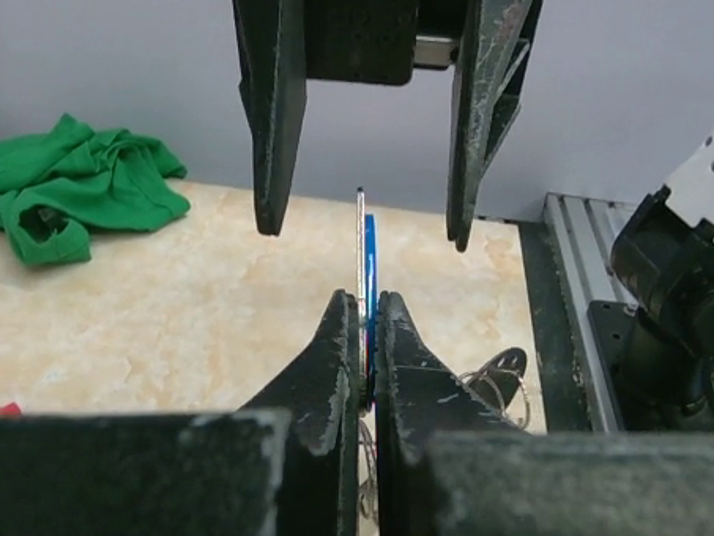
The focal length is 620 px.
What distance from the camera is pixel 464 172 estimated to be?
156mm

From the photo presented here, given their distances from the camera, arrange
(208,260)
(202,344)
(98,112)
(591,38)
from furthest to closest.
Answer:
1. (98,112)
2. (591,38)
3. (208,260)
4. (202,344)

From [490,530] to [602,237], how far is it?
67.9 cm

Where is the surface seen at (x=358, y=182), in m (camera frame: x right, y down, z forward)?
(0.002, -0.104, 0.740)

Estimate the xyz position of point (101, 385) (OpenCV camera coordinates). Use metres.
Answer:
(-0.182, 0.083, 0.445)

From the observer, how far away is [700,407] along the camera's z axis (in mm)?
441

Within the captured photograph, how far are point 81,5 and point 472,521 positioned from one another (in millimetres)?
792

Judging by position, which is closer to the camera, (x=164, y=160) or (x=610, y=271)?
(x=610, y=271)

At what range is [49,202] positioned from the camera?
1.786ft

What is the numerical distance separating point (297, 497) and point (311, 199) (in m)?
0.651

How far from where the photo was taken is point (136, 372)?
0.458 m

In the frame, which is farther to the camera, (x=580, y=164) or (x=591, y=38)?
(x=580, y=164)

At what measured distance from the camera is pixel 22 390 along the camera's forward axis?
0.437 meters

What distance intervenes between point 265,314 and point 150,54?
37.8cm

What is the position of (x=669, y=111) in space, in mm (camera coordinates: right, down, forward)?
(344, -173, 660)

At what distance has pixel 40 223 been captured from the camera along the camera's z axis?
543mm

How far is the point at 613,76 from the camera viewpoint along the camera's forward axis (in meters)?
0.646

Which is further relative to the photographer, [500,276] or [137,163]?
[137,163]

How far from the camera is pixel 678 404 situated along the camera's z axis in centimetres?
43.6

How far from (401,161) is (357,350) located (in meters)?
0.630

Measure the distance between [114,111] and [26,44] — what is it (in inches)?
4.91

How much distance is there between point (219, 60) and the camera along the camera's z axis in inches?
27.43

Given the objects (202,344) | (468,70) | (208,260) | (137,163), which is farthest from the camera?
(137,163)
